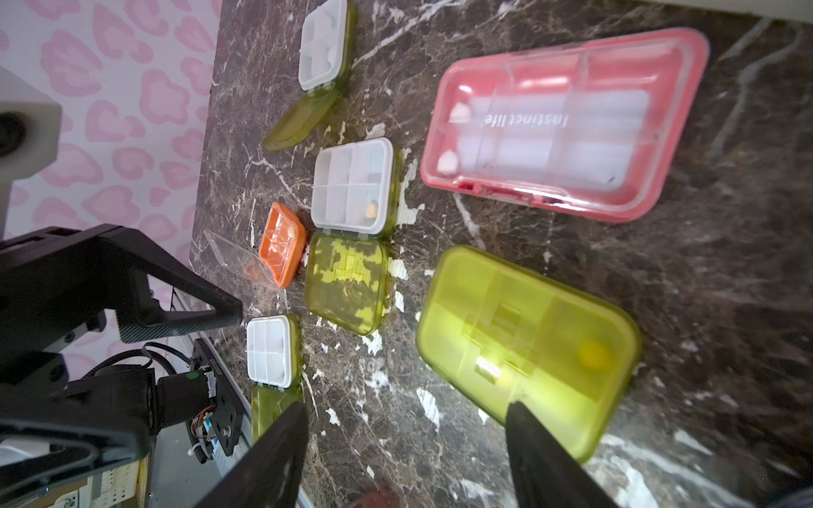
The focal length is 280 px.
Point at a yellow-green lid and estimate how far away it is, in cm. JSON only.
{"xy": [518, 337], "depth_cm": 13.4}
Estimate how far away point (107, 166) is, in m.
0.516
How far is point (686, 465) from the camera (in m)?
0.110
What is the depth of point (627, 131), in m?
0.122
